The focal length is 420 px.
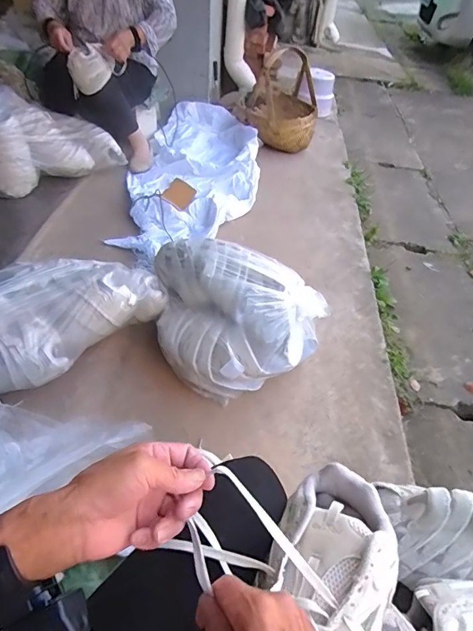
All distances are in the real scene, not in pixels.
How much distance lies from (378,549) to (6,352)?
74.3 centimetres

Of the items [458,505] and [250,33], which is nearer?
[458,505]

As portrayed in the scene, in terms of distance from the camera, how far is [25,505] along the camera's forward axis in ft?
0.909

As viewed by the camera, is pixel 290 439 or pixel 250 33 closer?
pixel 290 439

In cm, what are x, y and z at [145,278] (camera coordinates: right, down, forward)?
(-21.4, -8.7, 98.9)

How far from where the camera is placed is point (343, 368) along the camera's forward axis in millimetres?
1068

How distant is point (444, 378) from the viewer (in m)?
1.110

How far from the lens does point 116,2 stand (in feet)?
5.187

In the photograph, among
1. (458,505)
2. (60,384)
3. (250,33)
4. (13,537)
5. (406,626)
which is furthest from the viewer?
(250,33)

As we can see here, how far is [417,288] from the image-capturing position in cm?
137.9

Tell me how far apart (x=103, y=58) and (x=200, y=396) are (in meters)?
1.299

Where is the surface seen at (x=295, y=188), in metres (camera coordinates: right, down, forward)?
(0.238, -0.506, 1.692)

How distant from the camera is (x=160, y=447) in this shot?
33.2 centimetres

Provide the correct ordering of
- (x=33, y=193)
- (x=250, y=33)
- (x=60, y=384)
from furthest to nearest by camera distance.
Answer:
(x=250, y=33)
(x=33, y=193)
(x=60, y=384)

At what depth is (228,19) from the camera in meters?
2.319

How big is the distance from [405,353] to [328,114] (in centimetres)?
187.3

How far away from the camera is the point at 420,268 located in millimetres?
1480

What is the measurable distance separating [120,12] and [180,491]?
1.878 metres

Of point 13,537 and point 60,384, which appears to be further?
point 60,384

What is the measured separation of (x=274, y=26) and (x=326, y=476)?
8.867ft

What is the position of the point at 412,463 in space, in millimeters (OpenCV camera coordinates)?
(386, 326, 927)

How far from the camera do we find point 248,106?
205.1 centimetres

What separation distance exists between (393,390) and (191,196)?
1064 mm
